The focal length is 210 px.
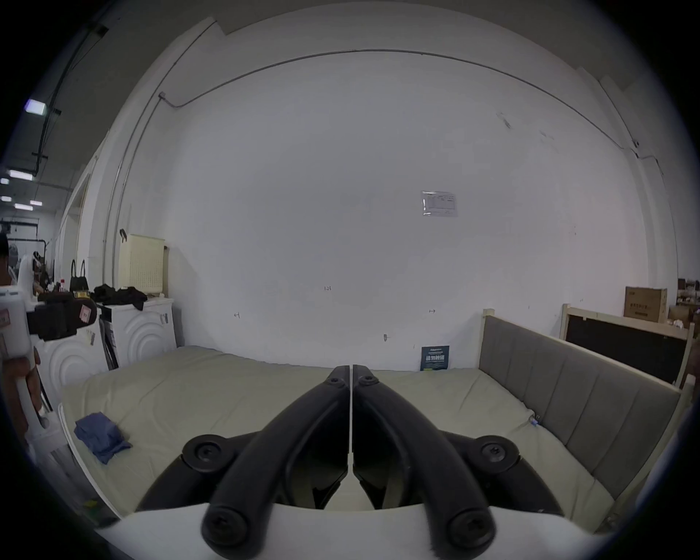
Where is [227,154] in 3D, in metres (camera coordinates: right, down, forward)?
(-0.987, -1.011, 1.268)

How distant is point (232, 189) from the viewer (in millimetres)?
1263

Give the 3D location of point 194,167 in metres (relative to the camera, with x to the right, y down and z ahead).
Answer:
(-1.386, -1.005, 1.308)

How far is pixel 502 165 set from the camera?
41.49 inches

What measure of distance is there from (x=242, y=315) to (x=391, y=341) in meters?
0.976

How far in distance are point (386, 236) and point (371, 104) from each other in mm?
1031

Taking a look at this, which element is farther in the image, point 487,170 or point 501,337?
point 487,170

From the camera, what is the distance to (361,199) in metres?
1.171

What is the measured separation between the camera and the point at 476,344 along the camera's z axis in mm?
1106

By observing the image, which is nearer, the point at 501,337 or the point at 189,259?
the point at 501,337

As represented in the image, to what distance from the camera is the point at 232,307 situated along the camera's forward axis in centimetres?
127.1

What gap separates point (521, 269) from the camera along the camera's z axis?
1.064 metres

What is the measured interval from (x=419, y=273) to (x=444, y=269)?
15.7cm

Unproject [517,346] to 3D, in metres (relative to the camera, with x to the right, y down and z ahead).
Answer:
(0.721, 0.283, 0.669)

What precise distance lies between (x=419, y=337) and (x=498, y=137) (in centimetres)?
158.3

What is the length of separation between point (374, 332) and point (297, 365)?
1.702 feet

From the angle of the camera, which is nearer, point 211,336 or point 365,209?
point 365,209

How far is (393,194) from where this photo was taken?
3.772 ft

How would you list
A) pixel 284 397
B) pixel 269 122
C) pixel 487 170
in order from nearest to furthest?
pixel 284 397, pixel 487 170, pixel 269 122

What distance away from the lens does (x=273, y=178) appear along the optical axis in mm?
1228

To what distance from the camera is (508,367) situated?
70.5cm

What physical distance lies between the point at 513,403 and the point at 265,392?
105.0 cm

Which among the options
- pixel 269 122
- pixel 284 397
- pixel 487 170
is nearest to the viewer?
pixel 284 397
